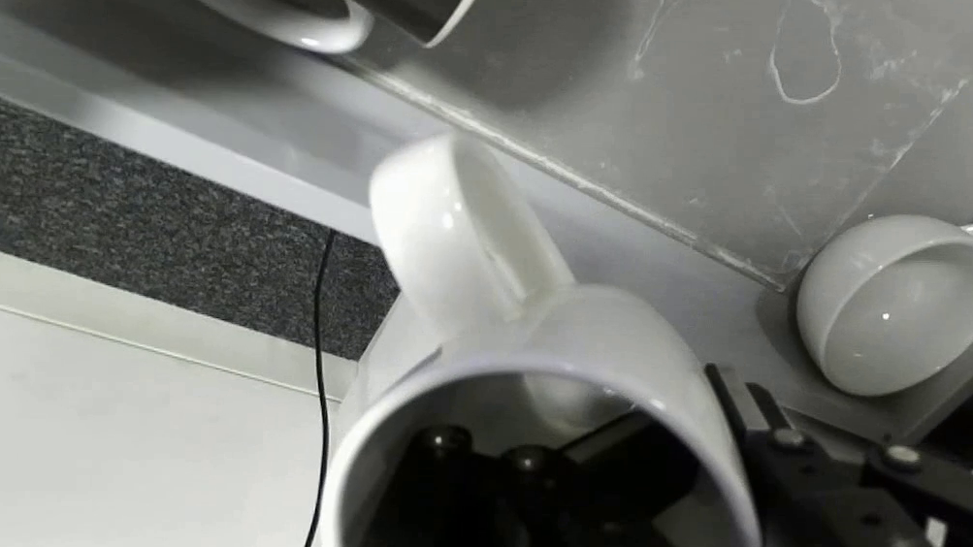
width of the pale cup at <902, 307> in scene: 0.10 metres
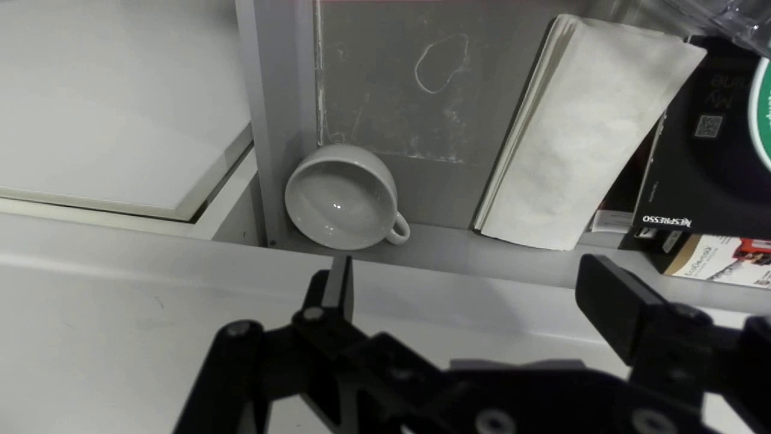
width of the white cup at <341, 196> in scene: 0.10 metres
